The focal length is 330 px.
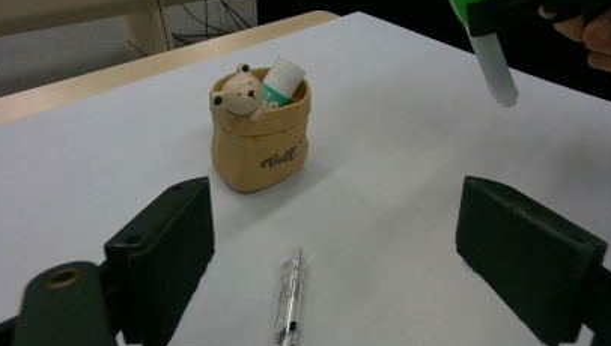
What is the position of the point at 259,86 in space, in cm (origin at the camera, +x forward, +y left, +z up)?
(21.5, 3.0, 5.7)

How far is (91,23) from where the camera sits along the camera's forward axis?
7.085ft

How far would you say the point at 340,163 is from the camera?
1.023 feet

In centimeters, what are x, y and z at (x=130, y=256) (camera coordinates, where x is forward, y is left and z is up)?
(6.2, 3.3, -1.6)

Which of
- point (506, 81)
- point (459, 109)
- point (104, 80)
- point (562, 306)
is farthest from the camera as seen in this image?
point (104, 80)

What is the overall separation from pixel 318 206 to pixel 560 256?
0.695 ft

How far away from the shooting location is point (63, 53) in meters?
1.84

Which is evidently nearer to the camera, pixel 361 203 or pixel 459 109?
pixel 361 203

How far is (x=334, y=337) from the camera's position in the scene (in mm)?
197

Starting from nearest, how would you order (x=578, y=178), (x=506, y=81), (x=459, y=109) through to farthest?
1. (x=506, y=81)
2. (x=578, y=178)
3. (x=459, y=109)

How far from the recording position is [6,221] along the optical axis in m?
0.24

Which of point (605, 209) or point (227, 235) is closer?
point (227, 235)

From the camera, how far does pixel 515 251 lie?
0.07 metres

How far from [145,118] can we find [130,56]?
1832mm

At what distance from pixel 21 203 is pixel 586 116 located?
1.947 ft

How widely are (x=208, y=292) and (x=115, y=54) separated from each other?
82.30 inches

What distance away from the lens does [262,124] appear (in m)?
0.23

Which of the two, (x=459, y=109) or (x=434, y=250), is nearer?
(x=434, y=250)

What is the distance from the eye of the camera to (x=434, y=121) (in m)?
0.37

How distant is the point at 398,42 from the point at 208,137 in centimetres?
36.5

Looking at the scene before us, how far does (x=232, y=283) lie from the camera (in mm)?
219

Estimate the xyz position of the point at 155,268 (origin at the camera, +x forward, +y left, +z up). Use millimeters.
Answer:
(65, 30, -19)

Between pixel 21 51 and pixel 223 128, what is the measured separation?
7.464ft
